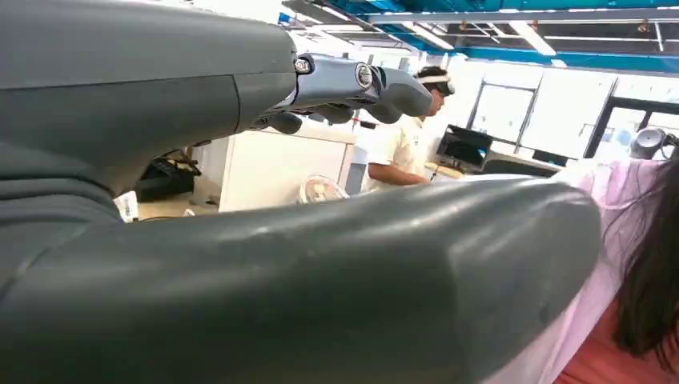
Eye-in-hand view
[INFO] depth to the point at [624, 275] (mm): 478
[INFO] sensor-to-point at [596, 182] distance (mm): 478
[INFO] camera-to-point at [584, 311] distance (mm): 482
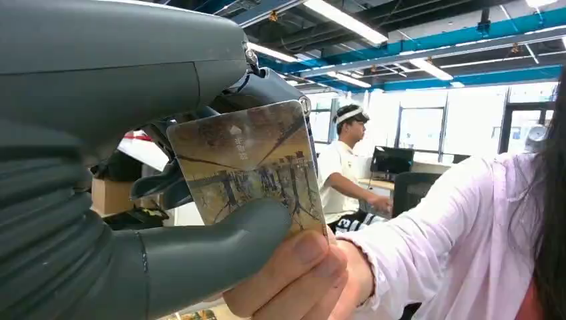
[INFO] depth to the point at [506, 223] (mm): 471
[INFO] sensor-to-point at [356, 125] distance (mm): 1908
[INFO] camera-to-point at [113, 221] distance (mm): 828
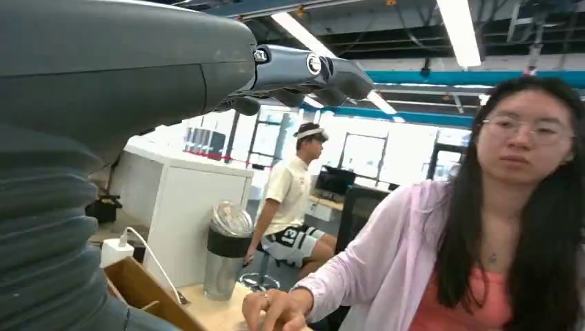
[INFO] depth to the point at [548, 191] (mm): 563
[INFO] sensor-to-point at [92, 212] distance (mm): 776
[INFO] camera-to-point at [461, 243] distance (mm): 598
